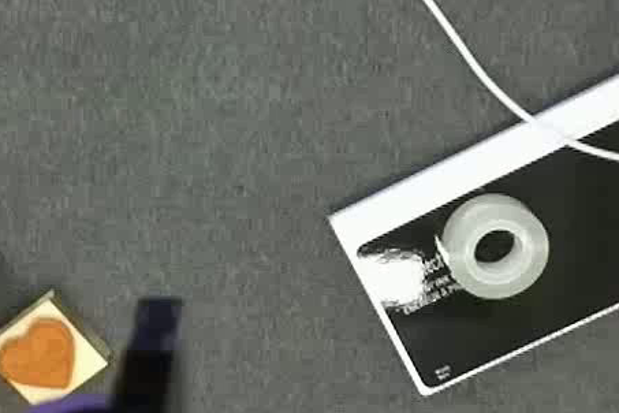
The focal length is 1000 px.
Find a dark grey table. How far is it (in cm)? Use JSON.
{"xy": [172, 54], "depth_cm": 52.6}
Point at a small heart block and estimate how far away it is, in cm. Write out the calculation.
Pixel: (47, 348)
Endpoints: (11, 320), (77, 389)
Span in pixels = sqrt((77 - 11)^2 + (389 - 320)^2) = 95 px
Actual span ≈ 5.3 cm
Distance = focal length * actual span / span in pixels = 1000 * 5.3 / 95 = 55.8 cm
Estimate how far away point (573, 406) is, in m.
0.59
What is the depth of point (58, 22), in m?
0.52
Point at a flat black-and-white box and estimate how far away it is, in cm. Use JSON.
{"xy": [610, 237], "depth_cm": 54.8}
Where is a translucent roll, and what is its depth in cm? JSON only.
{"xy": [525, 260], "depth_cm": 53.8}
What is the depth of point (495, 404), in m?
0.59
